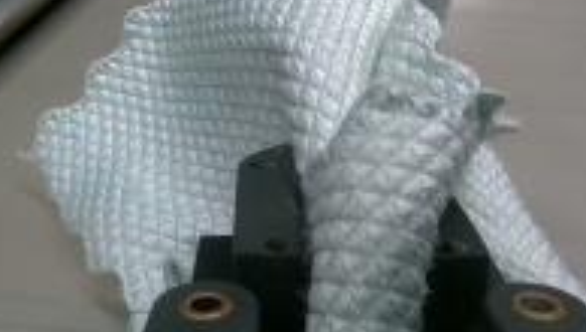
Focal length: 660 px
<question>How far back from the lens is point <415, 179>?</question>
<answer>roughly 7.8 cm</answer>
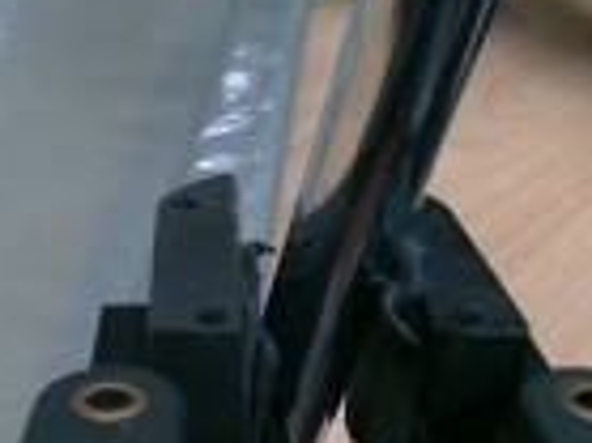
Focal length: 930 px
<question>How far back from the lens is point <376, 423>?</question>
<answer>roughly 8.7 cm</answer>
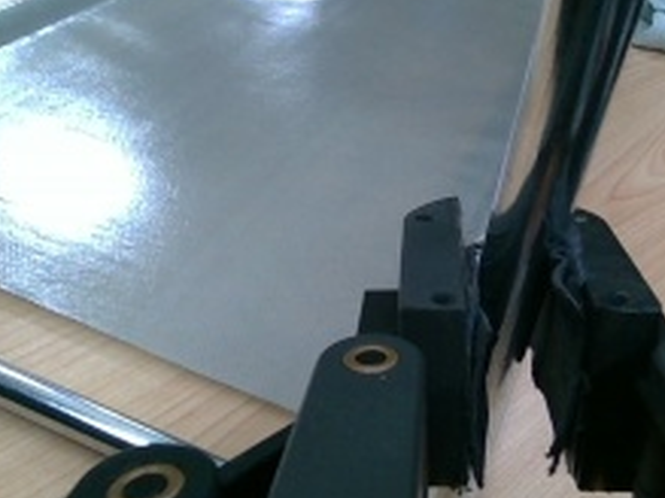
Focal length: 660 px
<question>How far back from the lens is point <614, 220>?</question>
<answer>roughly 24.4 cm</answer>
